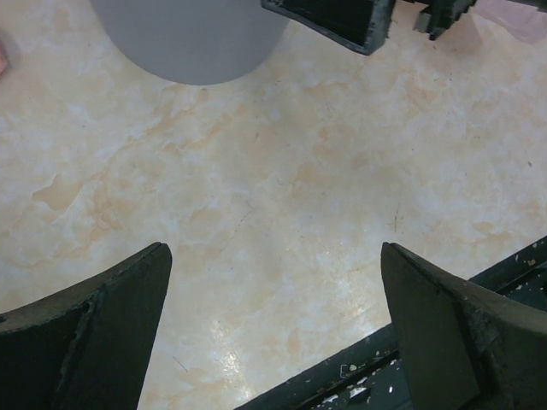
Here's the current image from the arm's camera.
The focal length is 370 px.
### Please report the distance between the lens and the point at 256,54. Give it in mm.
352mm

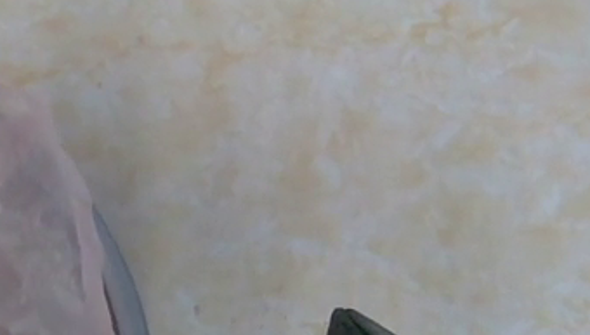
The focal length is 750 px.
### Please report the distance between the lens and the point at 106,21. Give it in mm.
562mm

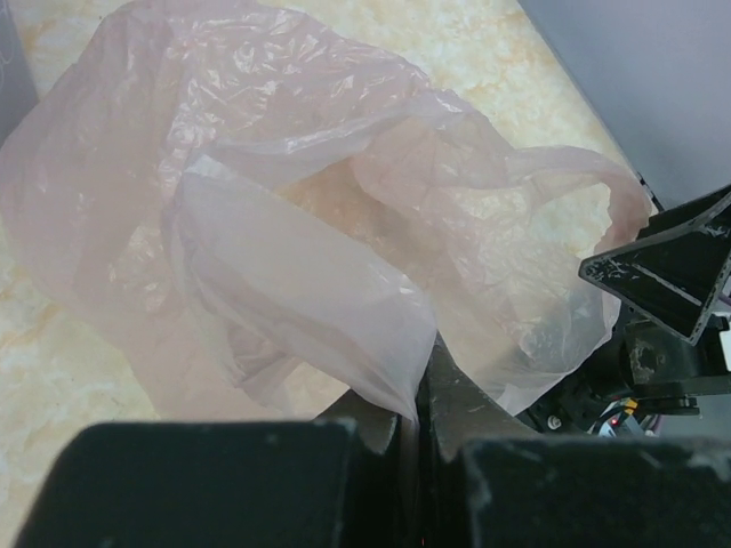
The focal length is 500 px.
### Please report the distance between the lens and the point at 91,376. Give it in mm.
378mm

